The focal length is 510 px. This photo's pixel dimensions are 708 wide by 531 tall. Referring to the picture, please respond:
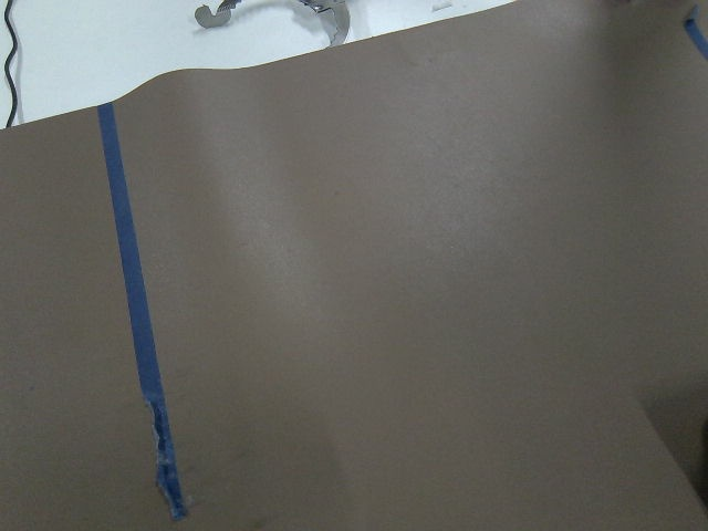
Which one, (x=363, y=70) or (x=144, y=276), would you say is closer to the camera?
(x=144, y=276)

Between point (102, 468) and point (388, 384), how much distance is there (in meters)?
0.139

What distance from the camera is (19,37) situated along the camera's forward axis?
51.3 centimetres

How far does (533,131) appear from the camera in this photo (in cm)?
32.5

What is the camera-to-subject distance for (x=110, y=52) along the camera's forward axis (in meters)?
0.504

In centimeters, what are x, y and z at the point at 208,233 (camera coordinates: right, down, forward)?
(-8.3, -2.0, 29.3)

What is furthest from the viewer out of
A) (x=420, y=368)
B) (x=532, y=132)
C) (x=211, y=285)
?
(x=532, y=132)

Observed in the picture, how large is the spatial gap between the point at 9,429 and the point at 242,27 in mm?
426

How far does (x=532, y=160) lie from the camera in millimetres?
314

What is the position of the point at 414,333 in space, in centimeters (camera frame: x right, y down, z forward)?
(3.1, 3.4, 26.6)

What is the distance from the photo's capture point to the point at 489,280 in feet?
0.915

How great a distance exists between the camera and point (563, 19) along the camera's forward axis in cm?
36.9

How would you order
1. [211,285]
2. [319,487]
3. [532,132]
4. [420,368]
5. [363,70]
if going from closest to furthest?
[319,487]
[420,368]
[211,285]
[532,132]
[363,70]

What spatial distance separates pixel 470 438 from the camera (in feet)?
0.796

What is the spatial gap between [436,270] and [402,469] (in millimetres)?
104

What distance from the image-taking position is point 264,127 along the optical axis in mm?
327

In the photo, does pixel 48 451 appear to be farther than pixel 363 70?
No

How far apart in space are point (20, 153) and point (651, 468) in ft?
1.282

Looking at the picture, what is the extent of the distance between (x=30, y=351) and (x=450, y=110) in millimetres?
279

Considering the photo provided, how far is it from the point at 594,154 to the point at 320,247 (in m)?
0.179

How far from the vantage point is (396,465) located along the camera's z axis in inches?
9.36

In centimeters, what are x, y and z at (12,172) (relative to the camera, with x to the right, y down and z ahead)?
(-20.9, -5.9, 31.3)
